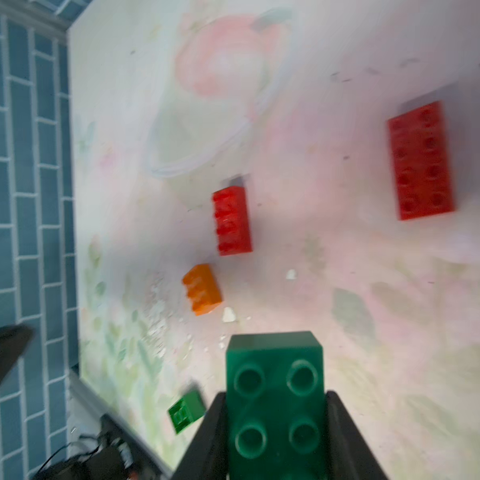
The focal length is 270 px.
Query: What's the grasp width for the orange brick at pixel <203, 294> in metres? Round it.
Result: 0.04 m
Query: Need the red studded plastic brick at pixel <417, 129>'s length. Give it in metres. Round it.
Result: 0.06 m
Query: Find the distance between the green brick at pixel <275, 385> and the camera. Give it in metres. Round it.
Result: 0.08 m
